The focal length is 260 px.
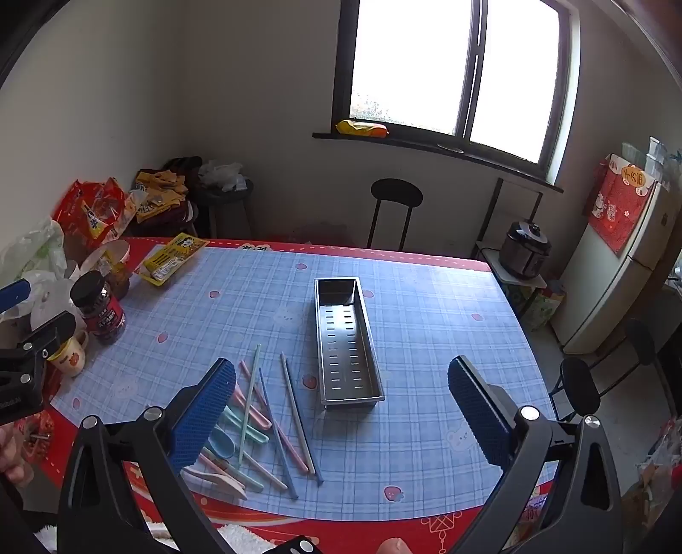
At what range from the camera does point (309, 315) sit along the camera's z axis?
54.0cm

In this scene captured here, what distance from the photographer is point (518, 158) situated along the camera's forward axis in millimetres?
1243

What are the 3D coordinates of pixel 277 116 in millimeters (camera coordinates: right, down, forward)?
(-307, -827, 1085)

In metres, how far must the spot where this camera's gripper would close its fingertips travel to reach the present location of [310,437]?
0.299

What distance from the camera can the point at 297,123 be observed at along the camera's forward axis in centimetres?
111.2

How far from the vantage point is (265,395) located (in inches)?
15.13

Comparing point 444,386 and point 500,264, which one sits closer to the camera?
point 444,386

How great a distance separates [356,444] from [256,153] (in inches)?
52.91

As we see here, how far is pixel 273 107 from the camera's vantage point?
3.459 feet

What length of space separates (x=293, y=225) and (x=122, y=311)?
112.5cm

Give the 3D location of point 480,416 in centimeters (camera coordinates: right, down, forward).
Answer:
(5.1, 4.8, 7.6)

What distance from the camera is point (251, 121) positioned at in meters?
1.093

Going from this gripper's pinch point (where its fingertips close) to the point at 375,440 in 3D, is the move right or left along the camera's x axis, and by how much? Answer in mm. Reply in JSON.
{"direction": "right", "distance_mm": 55}

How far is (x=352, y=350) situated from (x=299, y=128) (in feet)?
3.702

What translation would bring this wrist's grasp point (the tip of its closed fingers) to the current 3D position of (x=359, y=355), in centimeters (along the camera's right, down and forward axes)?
(3.6, 9.6, 34.2)

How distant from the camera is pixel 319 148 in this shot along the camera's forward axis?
3.923 ft

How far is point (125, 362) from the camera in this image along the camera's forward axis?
38.7 centimetres

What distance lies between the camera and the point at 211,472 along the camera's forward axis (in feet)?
0.914

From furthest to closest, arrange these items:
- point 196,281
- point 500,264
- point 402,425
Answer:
point 500,264 > point 196,281 > point 402,425

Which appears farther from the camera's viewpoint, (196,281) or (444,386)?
(196,281)

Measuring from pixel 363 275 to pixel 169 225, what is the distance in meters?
0.769

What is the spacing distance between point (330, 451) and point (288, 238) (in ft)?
4.063

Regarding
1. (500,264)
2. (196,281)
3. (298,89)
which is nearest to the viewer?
(196,281)

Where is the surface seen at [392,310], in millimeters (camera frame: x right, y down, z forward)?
(117, 60, 563)

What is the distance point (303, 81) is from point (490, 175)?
1.119m

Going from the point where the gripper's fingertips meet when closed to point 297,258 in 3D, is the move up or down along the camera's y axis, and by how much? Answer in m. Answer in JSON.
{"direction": "up", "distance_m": 0.101}

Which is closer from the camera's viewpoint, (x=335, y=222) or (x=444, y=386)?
(x=444, y=386)
